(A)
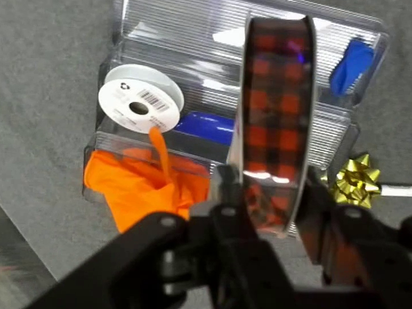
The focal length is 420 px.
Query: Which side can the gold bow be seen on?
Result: right
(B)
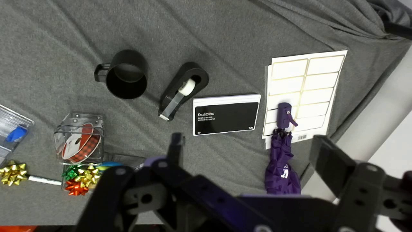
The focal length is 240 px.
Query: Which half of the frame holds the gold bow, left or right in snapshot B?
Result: left
